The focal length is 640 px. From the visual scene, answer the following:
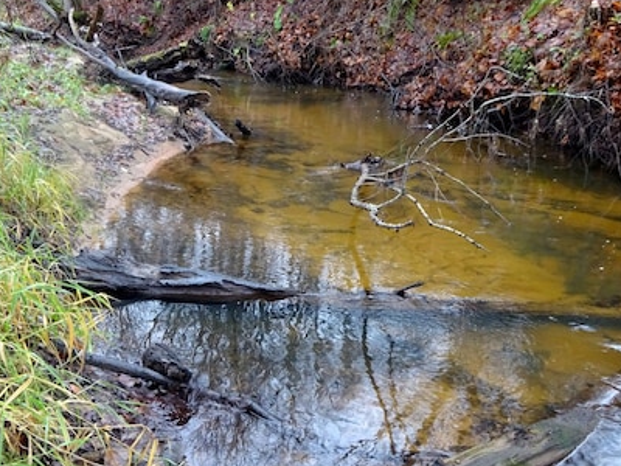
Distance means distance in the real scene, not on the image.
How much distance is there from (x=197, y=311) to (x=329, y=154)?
5.49 m

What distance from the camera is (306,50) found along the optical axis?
16.7 m

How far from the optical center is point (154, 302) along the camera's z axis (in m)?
4.94

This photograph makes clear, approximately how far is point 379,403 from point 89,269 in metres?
2.34

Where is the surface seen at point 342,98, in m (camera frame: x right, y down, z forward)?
(0.68, -2.99, 14.70)

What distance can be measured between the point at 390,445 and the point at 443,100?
934cm

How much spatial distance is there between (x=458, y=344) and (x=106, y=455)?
2.81m

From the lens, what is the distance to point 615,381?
446 cm

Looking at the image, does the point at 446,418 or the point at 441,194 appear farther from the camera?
the point at 441,194

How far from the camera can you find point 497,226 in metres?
7.28

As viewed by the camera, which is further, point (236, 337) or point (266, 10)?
point (266, 10)

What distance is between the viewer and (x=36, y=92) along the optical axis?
877 centimetres

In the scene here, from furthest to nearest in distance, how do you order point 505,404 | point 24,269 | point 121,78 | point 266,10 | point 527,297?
1. point 266,10
2. point 121,78
3. point 527,297
4. point 505,404
5. point 24,269

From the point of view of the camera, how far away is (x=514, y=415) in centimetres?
407

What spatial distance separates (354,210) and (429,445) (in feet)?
13.3

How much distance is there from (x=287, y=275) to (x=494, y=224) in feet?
9.10

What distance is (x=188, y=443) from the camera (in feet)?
11.2

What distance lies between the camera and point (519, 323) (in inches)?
203

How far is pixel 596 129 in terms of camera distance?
894 centimetres

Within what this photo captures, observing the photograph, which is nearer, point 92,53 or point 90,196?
point 90,196

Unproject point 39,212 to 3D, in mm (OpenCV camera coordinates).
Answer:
(-2319, -182, 5304)

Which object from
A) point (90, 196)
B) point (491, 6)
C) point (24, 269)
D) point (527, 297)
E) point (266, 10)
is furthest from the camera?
point (266, 10)

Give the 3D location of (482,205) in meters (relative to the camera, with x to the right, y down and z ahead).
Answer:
(2.02, -0.31, 7.92)
